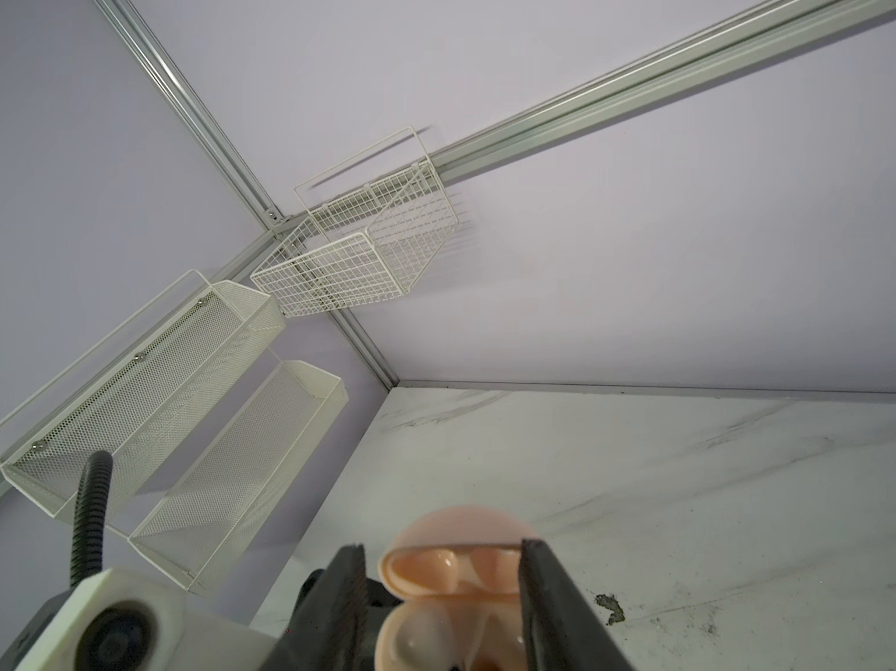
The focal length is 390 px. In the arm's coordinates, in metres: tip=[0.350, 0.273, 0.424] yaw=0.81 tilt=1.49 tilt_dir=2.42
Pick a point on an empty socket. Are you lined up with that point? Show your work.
Empty socket: pixel (485, 670)
Spot straight below the gripper: (449, 577)
Error right in the image ≈ 0.002 m
Error up in the image ≈ -0.013 m
Image right, in the arm's axes = (cos(yaw), sin(yaw)) = (cos(0.81), sin(0.81)) = (0.689, 0.724)
Image up, in the arm's axes = (-sin(yaw), cos(yaw)) = (-0.724, 0.689)
Move = error right × image right + error up × image up = 0.002 × (0.689, 0.724) + (-0.013) × (-0.724, 0.689) = (0.011, -0.008) m
New position = tip + move = (0.350, 0.273) + (0.011, -0.008) = (0.361, 0.265) m
Distance to move = √(0.011² + (-0.008)²) = 0.014 m
Lined up (within 0.02 m)? 0.014 < 0.02, so yes
